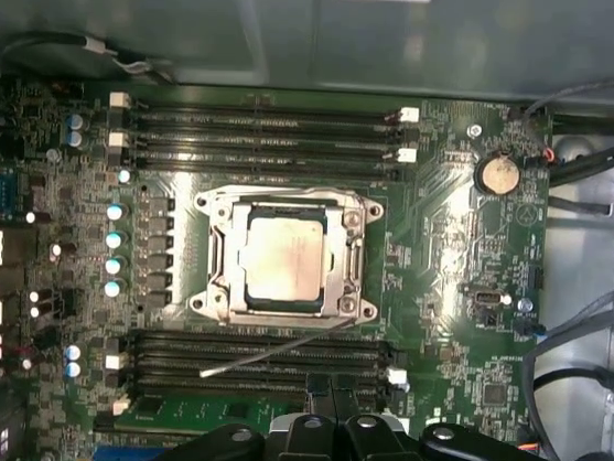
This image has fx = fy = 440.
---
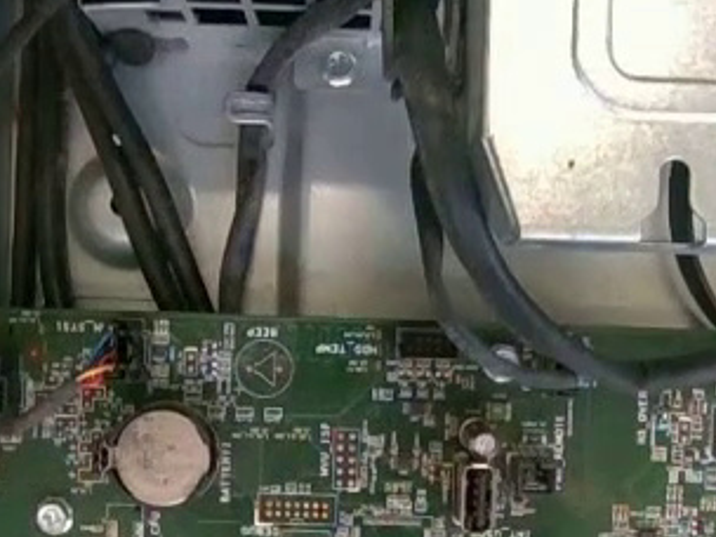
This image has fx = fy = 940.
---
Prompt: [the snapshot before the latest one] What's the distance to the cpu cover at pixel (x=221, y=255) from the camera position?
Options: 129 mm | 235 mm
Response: 235 mm

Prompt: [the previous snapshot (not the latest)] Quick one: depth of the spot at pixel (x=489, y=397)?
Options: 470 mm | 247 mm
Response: 247 mm

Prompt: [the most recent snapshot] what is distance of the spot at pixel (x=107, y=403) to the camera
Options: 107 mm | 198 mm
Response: 198 mm

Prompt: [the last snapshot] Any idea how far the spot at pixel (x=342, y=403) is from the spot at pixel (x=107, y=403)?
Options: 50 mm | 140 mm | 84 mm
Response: 50 mm

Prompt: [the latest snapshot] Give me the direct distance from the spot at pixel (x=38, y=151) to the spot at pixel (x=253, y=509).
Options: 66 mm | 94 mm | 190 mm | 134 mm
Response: 94 mm

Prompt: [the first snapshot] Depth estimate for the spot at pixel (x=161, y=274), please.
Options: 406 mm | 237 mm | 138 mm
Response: 237 mm

